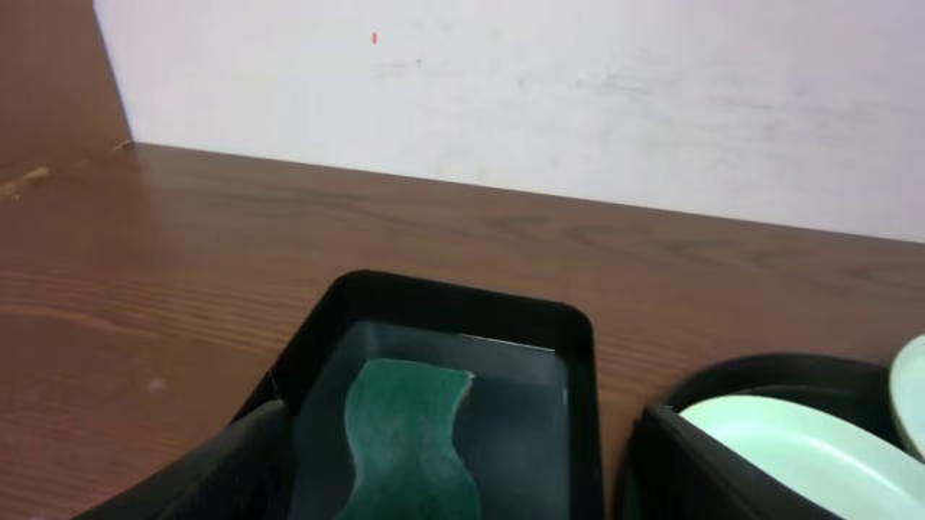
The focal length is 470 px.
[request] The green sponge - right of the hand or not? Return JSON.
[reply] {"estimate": false}
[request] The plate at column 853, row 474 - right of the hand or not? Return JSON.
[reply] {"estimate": true}
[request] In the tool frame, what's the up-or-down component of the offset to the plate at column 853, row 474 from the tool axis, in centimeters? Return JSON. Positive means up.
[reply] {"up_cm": -16.3}
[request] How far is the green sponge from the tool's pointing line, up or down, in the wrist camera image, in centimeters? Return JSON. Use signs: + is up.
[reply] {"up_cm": -12.4}
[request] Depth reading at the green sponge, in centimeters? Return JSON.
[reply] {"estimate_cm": 22.7}
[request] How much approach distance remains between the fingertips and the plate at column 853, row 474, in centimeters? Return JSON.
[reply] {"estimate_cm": 12.1}
